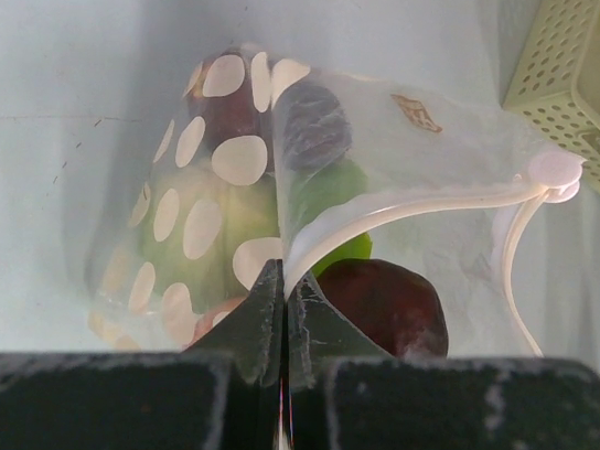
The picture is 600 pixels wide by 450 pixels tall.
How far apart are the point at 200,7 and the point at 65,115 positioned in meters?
0.125

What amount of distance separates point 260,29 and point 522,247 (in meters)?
0.341

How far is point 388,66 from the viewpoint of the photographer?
0.419 meters

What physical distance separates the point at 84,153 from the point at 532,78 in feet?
1.345

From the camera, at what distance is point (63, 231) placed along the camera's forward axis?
0.999 ft

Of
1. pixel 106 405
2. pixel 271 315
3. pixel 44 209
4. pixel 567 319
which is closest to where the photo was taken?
pixel 106 405

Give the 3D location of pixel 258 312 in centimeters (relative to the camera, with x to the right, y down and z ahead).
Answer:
(-0.9, 1.8, 10.0)

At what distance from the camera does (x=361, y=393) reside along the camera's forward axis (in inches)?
1.31

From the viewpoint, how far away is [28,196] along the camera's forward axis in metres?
0.295

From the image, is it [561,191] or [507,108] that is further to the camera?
[507,108]

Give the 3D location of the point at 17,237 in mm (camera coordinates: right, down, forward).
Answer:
(-177, 8, 293)

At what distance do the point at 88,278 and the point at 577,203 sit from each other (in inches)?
20.03

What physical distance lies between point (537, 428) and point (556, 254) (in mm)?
556

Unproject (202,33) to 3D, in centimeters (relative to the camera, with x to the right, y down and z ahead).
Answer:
(-7.2, -14.1, 34.4)

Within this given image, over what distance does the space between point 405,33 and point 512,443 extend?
1.465 feet

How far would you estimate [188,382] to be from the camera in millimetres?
33

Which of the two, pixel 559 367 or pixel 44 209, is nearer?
pixel 559 367

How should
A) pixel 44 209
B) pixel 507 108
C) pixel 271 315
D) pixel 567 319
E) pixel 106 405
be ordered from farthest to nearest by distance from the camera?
pixel 567 319 > pixel 507 108 > pixel 44 209 > pixel 271 315 > pixel 106 405

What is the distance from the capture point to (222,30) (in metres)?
0.350

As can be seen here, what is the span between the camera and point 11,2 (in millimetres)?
289

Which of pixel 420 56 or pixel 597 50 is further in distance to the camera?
pixel 597 50

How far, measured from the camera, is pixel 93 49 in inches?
12.24

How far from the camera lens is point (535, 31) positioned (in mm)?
489
